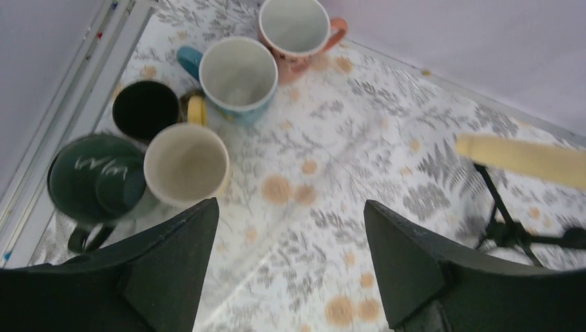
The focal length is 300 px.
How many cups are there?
Five cups
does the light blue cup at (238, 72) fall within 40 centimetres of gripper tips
Yes.
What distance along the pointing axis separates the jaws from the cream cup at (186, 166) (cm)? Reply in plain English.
13.8 centimetres or so.
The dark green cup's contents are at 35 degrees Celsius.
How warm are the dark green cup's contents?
The dark green cup's contents are at 35 degrees Celsius.
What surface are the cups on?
A white floral-patterned surface
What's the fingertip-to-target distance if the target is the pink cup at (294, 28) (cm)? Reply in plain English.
approx 29.1 centimetres
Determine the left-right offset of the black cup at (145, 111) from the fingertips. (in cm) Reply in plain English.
16.5 centimetres to the left, roughly.
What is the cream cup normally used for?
Holding drinks
